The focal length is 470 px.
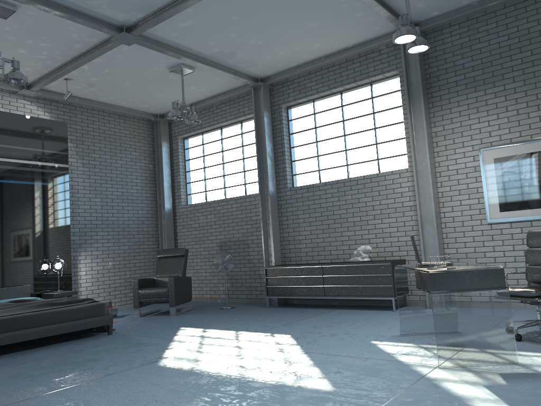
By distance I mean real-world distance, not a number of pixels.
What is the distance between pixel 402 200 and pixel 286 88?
297 cm

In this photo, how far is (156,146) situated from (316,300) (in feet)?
16.0

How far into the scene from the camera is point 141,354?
4.75m

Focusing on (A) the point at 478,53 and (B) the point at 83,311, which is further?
(A) the point at 478,53

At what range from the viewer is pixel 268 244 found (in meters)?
8.19

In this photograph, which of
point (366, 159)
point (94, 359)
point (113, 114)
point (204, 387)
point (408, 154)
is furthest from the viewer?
point (113, 114)

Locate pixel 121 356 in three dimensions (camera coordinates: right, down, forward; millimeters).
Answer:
(-1496, 1544, 4713)

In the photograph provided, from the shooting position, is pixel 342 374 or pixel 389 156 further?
pixel 389 156

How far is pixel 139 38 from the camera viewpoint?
6246 mm

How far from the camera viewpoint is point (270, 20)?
6264mm

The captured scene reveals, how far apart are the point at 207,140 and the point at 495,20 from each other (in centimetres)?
572

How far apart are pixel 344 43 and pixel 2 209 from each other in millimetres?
5975

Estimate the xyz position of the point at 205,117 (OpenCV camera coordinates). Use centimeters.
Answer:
(-132, -174, 958)

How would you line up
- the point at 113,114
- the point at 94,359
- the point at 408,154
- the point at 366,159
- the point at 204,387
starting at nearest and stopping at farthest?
the point at 204,387 → the point at 94,359 → the point at 408,154 → the point at 366,159 → the point at 113,114

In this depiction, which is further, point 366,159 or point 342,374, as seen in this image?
point 366,159

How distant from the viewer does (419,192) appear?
655cm

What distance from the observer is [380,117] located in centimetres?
740

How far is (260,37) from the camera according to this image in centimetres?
674

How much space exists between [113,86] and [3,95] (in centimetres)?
176

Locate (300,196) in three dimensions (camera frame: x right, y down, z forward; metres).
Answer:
(0.52, -0.10, 8.06)

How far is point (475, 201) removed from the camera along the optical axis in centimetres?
629

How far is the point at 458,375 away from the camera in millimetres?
3277

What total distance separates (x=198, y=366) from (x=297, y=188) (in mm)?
4505
